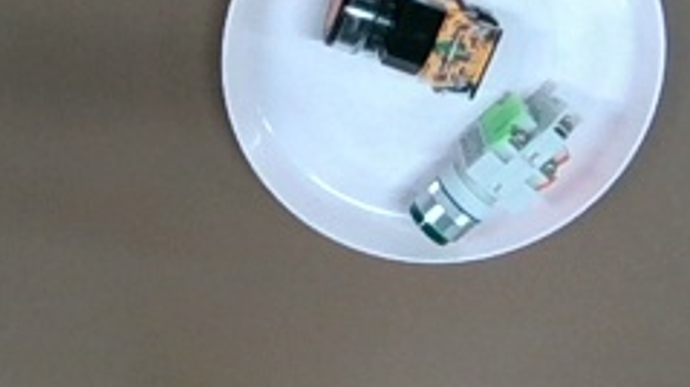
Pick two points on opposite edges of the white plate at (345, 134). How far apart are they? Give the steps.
Physical size ≈ 18.5 cm
Opposite edges: (223, 54), (665, 54)
Size in the image = 665 - 223 = 442 px
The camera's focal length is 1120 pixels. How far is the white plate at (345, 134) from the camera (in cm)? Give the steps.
Depth = focal length * physical size / size in the image = 1120 * 18.5 / 442 = 46.9 cm
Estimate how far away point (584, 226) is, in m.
0.511
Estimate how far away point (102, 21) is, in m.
0.488
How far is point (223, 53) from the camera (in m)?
0.473
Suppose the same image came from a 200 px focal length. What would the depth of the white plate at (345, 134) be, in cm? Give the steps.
Depth = focal length * physical size / size in the image = 200 * 18.5 / 442 = 8.4 cm
